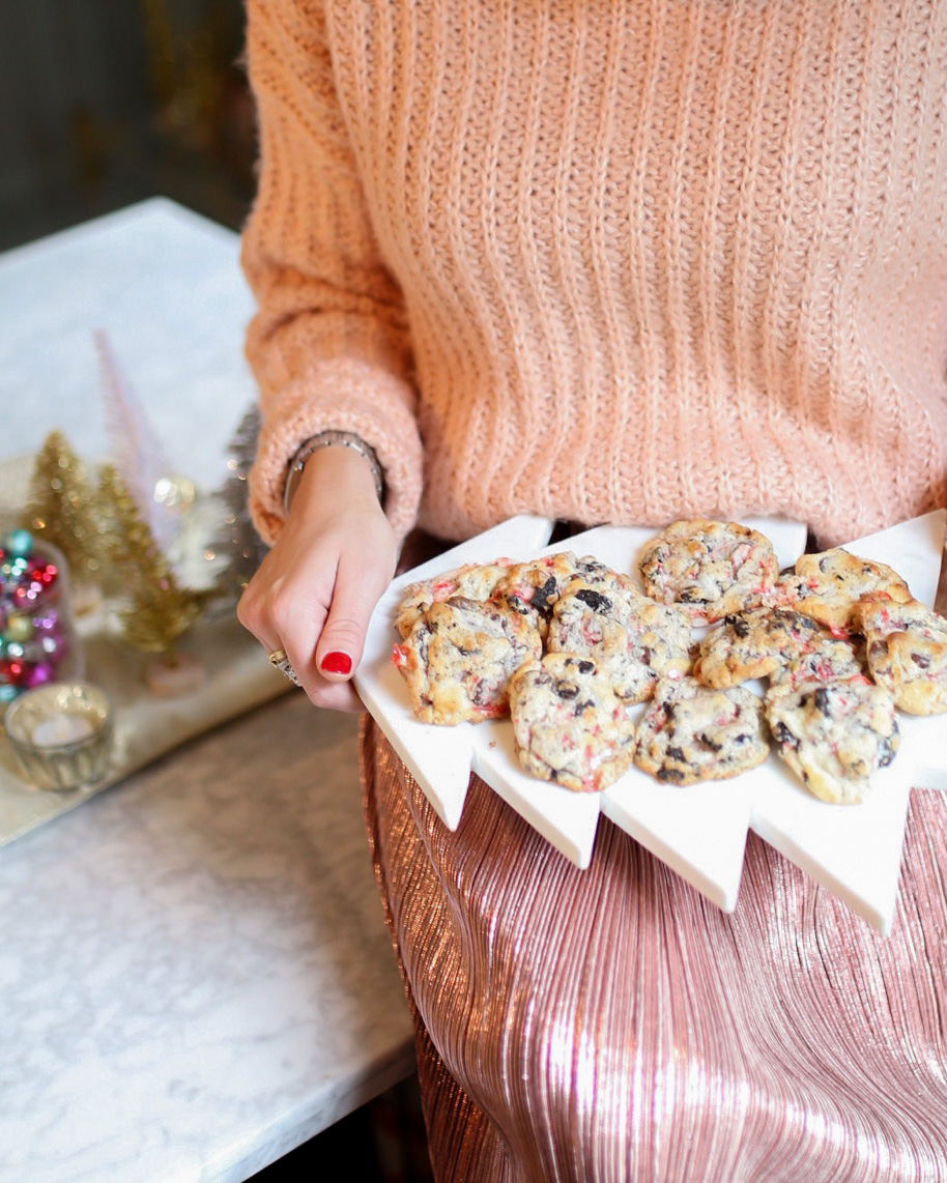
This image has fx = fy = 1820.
> Which would the camera see as farther away: the cookie near (x=622, y=635) or the small gold tree near (x=144, y=573)?
The small gold tree lies farther out.
> check: width of the silver beaded bracelet near (x=331, y=442) < 4 centimeters?
no
> Need the cookie near (x=622, y=635)'s length.
Best guess, 7.9 centimeters.
> Find the real distance, not the image one, between the small gold tree near (x=144, y=573) and the silver beaded bracelet near (x=331, y=442).
Best guess: 33.5 centimeters.
